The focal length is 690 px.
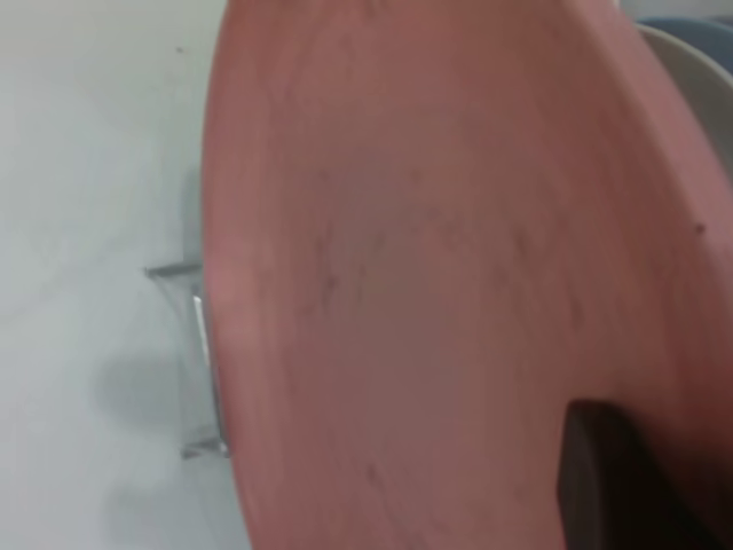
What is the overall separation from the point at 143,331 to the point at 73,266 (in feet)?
0.145

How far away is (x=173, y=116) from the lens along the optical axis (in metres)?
0.353

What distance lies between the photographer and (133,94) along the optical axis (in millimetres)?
346

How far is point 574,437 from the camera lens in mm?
117

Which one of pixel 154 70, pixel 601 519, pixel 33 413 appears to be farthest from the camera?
pixel 154 70

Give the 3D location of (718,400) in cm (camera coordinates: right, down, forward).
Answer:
(4.8, 1.6, 9.5)

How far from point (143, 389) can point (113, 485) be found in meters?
0.045

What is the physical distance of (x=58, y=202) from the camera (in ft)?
1.079

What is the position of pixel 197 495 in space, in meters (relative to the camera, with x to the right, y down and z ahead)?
(-0.079, 0.104, 0.340)

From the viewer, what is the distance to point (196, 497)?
1.114 ft

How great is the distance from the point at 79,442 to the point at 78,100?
0.162m

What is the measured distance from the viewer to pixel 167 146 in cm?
35.0

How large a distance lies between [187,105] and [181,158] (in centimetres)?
2.8

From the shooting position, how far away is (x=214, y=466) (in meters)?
0.344

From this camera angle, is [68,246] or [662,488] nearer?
[662,488]

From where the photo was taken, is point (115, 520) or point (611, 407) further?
point (115, 520)

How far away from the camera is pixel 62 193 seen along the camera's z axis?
33.0 cm

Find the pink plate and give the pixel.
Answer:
(447, 264)
